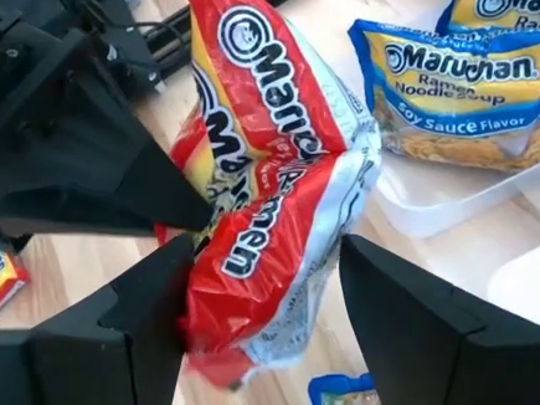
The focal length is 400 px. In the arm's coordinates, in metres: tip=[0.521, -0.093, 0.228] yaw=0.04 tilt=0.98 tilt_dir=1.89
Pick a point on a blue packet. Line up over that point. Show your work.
Blue packet: pixel (335, 388)
Going straight down, the gripper lands at: (269, 253)
Gap right in the picture ~ -0.020 m, after correcting for the viewing angle (in raw pixels, the point is right of the landing spot)
Gap up in the picture ~ -0.014 m
Picture right, in the arm's axes = (cos(yaw), sin(yaw)) = (cos(0.04), sin(0.04)) = (0.999, 0.040)
Picture up, in the arm's axes = (-sin(yaw), cos(yaw)) = (-0.040, 0.999)
Move = gap right * picture right + gap up * picture up = -0.020 * (0.999, 0.040) + (-0.014) * (-0.040, 0.999) = (-0.019, -0.015) m
Target = tip + move = (0.521, -0.093) + (-0.019, -0.015) = (0.502, -0.108) m
Length of the move = sqrt((-0.019)**2 + (-0.015)**2) = 0.024 m
Lined up before the move (within 0.02 m)? 0.024 >= 0.02, so no
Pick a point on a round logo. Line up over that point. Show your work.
Round logo: pixel (245, 27)
Going straight down, the gripper lands at: (269, 253)
Gap right in the picture ~ 0.006 m, after correcting for the viewing angle (in raw pixels, the point is left of the landing spot)
Gap up in the picture ~ 0.051 m
Picture right, in the arm's axes = (cos(yaw), sin(yaw)) = (cos(0.04), sin(0.04)) = (0.999, 0.040)
Picture up, in the arm's axes = (-sin(yaw), cos(yaw)) = (-0.040, 0.999)
Move = gap right * picture right + gap up * picture up = 0.006 * (0.999, 0.040) + 0.051 * (-0.040, 0.999) = (0.004, 0.051) m
Target = tip + move = (0.521, -0.093) + (0.004, 0.051) = (0.525, -0.042) m
Length of the move = sqrt(0.004**2 + 0.051**2) = 0.051 m
Lined up before the move (within 0.02 m)? 0.051 >= 0.02, so no
